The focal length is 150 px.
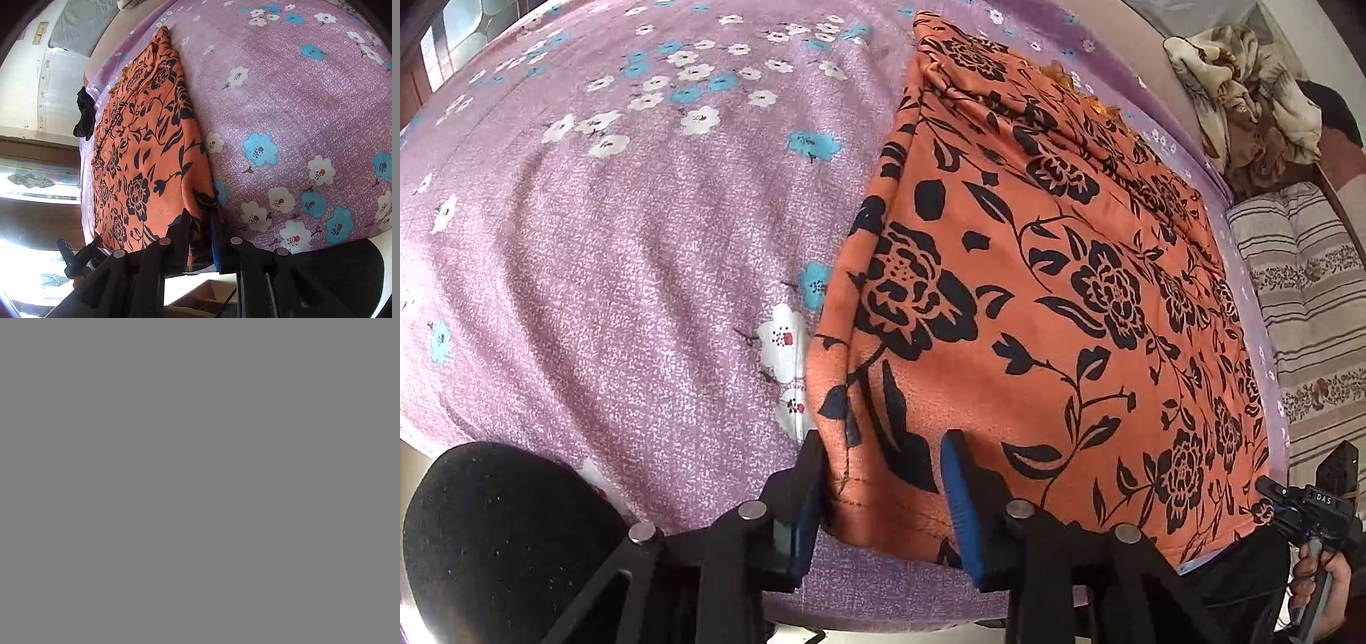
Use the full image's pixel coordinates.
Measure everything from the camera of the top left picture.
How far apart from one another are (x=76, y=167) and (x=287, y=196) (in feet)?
5.38

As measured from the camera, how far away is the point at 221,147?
0.412ft

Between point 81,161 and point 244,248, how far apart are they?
118.7cm

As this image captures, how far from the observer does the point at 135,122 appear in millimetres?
246

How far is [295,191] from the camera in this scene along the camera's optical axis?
8.6 cm

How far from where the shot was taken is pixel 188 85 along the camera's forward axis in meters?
0.17

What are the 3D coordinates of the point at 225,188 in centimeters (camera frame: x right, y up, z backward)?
(2.2, -1.3, -12.1)

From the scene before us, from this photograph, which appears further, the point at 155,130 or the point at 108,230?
the point at 108,230

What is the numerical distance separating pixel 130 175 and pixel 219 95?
18.7 centimetres

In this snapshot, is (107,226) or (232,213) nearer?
(232,213)

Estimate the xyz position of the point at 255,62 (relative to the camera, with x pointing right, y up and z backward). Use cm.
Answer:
(5.4, 10.6, -10.9)

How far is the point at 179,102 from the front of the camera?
0.16m

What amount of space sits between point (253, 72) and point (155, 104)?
15.5 centimetres

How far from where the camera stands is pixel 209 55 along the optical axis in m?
0.15

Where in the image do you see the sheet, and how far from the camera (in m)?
[294, 110], 0.084 m

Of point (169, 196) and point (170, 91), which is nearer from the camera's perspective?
point (169, 196)

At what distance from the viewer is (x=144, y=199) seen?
198mm

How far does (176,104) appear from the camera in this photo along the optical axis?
0.569ft
